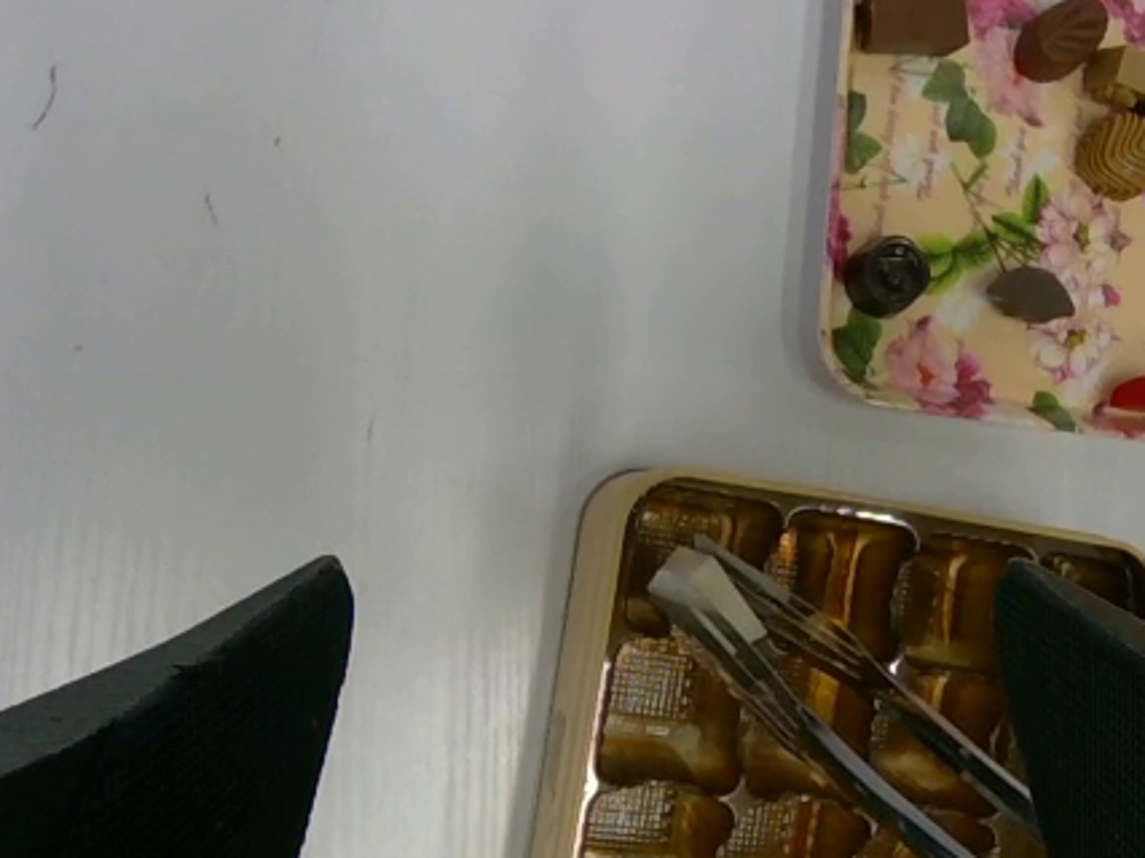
1. In the actual world, the flowered tray at column 1095, row 298 is how far from the gold box at column 572, row 754? In m, please.
0.251 m
2. 0.06 m wide hole, the chocolate at column 1063, row 36 pass or not
yes
3. If you measured the chocolate at column 1063, row 36 with a tape, what would you get along its longest side? In m, please.
0.037 m
4. dist the chocolate at column 1063, row 36 to the table at column 237, row 218? In m, please.
0.285 m
5. Which of these is closer to the viewer: the flowered tray at column 1095, row 298 or the gold box at column 572, row 754?
the gold box
